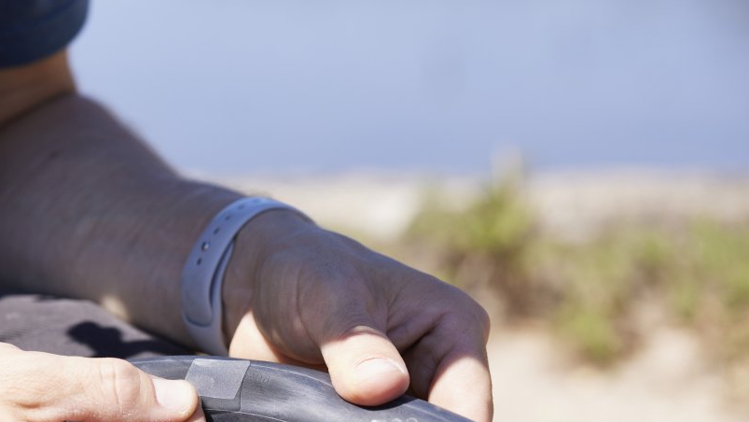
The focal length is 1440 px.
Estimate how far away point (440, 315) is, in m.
0.576
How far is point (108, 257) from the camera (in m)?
0.707
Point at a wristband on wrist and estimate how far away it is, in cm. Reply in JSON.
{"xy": [214, 272], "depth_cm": 64.2}
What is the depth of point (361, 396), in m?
0.519
